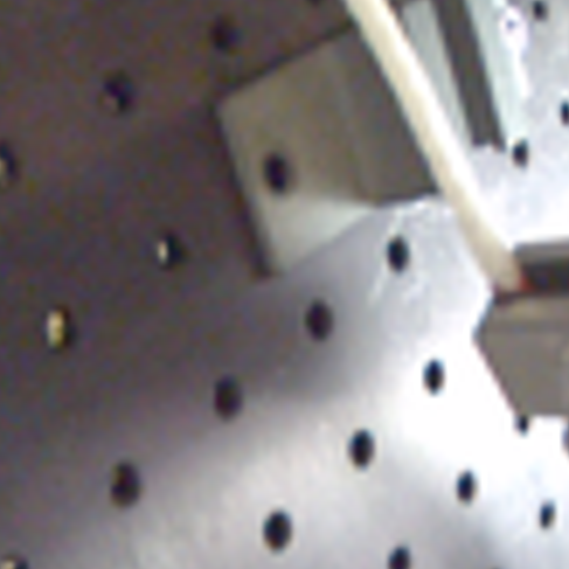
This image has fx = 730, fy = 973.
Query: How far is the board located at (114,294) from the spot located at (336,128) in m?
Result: 0.054
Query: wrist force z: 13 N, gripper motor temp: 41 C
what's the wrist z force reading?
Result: The wrist z force reads 13 N.
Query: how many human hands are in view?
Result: None
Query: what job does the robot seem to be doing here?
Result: Probably cable handling, not certain
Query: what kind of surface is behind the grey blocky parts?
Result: A metal surface full of holes
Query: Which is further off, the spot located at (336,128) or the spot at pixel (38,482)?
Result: spot located at (336,128)
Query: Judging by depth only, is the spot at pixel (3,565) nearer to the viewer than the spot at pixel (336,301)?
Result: Yes
